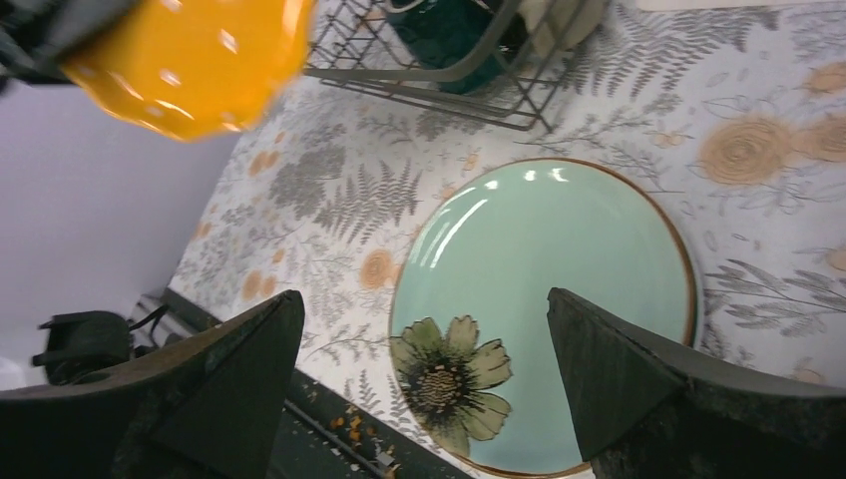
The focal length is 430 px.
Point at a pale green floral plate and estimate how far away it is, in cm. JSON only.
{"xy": [551, 224], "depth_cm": 29.4}
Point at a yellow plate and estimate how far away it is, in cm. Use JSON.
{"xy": [186, 69], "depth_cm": 27.7}
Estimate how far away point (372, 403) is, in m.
0.35
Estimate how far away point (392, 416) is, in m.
0.33
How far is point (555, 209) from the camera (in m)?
0.29
